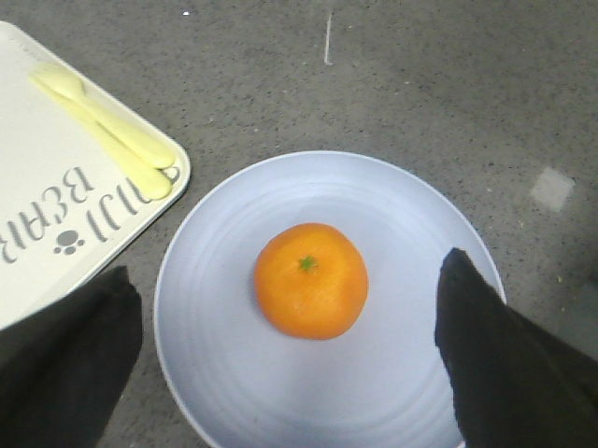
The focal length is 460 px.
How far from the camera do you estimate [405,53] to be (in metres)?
0.438

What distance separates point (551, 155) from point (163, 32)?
0.368m

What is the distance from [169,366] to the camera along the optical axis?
272 mm

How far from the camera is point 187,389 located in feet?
0.908

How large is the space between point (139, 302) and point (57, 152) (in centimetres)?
31.2

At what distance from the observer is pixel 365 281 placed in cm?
28.2

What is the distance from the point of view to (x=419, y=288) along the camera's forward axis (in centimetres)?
32.7

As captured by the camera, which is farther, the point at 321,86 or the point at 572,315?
the point at 321,86

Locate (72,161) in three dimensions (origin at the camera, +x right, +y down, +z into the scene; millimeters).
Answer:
(-179, -33, 363)

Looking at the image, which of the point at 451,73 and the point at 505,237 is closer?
the point at 505,237

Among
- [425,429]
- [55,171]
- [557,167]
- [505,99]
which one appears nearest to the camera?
[425,429]

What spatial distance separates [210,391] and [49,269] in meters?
0.141

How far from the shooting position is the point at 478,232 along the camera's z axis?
0.355 metres

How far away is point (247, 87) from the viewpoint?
1.352 ft

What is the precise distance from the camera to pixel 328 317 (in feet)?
0.863

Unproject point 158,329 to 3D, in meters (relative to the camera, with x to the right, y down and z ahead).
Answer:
(-0.085, 0.076, 0.278)

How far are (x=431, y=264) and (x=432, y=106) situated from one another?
0.503 feet

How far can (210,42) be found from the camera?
0.436 metres

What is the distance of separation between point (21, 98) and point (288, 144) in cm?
22.8

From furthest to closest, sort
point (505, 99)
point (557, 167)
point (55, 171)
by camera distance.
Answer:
point (505, 99) > point (557, 167) > point (55, 171)

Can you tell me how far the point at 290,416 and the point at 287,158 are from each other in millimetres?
176

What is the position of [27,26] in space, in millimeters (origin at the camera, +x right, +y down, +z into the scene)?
(-258, -167, 437)
